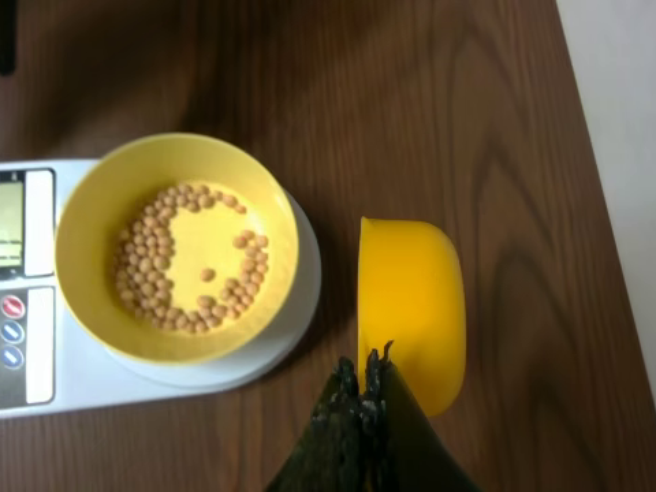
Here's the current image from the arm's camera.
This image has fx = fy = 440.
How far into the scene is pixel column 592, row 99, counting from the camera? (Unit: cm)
Pixel column 592, row 99 sits about 39.0 cm away.
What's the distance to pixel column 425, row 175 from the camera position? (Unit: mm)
Its depth is about 356 mm.
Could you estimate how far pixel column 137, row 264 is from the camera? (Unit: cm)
Around 26.2 cm.
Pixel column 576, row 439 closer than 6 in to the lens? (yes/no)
no
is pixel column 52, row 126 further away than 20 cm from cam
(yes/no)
yes
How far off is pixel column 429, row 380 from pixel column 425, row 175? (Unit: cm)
Looks like 25.9 cm.
